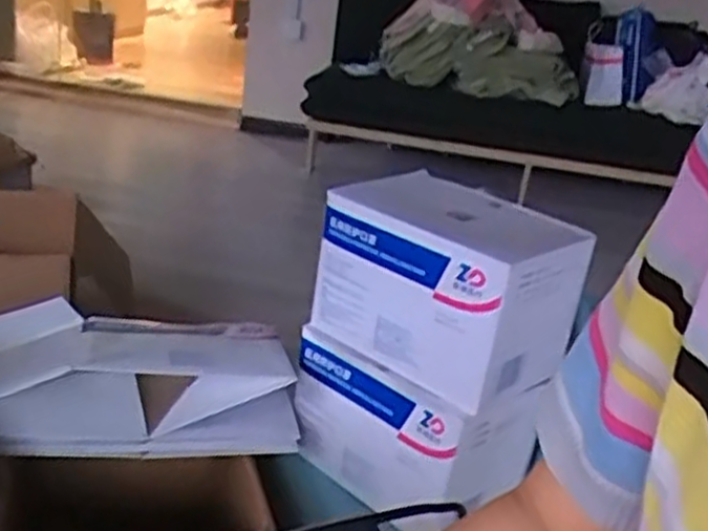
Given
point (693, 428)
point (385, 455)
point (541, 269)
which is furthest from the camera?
point (385, 455)

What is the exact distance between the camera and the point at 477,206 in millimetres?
1073

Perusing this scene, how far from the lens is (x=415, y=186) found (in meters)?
1.085

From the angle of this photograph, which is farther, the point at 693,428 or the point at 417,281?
the point at 417,281

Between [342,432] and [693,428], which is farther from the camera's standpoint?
[342,432]

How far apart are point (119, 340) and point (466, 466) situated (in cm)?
46.0

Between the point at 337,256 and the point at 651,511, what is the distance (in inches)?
30.29

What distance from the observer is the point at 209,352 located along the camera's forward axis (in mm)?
1081

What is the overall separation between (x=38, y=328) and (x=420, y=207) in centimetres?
55.4

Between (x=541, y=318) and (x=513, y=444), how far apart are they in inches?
6.57

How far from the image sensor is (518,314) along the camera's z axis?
3.014 ft

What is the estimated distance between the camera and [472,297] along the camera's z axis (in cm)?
91.5

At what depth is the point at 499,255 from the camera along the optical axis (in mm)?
906

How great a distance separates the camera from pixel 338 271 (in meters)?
1.029

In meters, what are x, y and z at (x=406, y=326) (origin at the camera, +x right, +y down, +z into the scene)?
(0.062, 0.072, 0.980)

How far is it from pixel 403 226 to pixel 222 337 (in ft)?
1.012

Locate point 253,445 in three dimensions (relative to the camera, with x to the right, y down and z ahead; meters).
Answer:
(-0.128, 0.229, 1.047)

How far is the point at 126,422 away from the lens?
1.002 m

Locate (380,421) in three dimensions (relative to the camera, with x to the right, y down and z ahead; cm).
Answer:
(3.2, 19.2, 102.5)

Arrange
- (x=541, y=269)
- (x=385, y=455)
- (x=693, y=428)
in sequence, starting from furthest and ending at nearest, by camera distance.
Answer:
(x=385, y=455) → (x=541, y=269) → (x=693, y=428)

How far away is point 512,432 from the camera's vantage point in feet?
3.340

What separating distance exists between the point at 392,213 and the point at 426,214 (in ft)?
0.140
